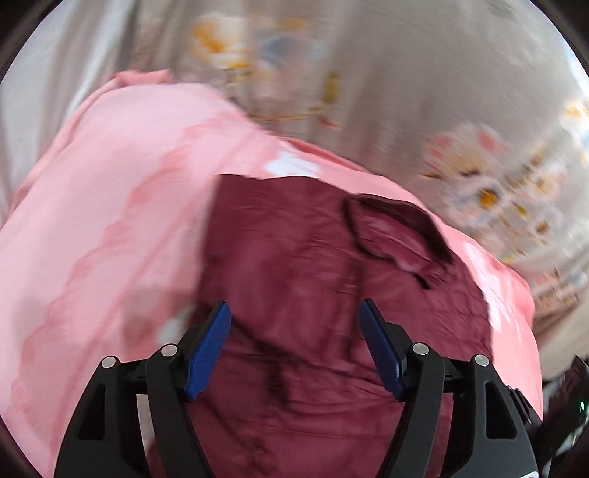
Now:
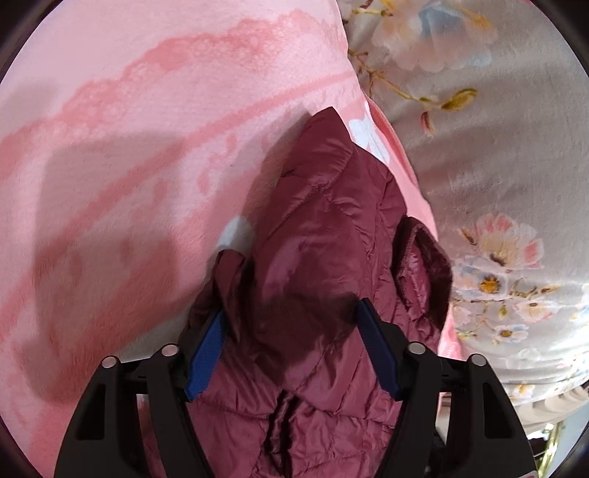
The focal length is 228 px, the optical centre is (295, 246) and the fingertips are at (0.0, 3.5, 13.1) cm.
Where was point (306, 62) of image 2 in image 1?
[209, 154]
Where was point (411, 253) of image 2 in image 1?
[375, 221]
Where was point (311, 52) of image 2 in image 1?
[208, 146]
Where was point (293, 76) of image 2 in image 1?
[205, 169]
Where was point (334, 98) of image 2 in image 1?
[241, 161]
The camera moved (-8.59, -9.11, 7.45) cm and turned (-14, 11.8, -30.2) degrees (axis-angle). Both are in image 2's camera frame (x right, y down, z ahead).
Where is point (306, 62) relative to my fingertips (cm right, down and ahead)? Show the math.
In image 1: (209, 154)
Lens distortion: too large to triangulate
Depth ≈ 15.4 cm
Right of the camera ≈ 1.0 cm
Down from the camera ≈ -16.4 cm
From the fingertips = (right, down, depth) − fingertips = (1.0, -16.4, 15.4) − (0.0, 3.5, 13.1) = (1.0, -19.9, 2.3) cm
If I closed now, would that point be between the fingertips? no
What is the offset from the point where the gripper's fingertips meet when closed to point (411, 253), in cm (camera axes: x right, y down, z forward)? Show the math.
In image 1: (375, 221)
Lens distortion: too large to triangulate
Depth ≈ 31.7 cm
Right of the camera ≈ 17.8 cm
Down from the camera ≈ 1.0 cm
From the fingertips = (right, down, depth) − fingertips = (17.8, 1.0, 31.7) − (0.0, 3.5, 13.1) = (17.8, -2.5, 18.6) cm
If I closed now, would that point be between the fingertips? no
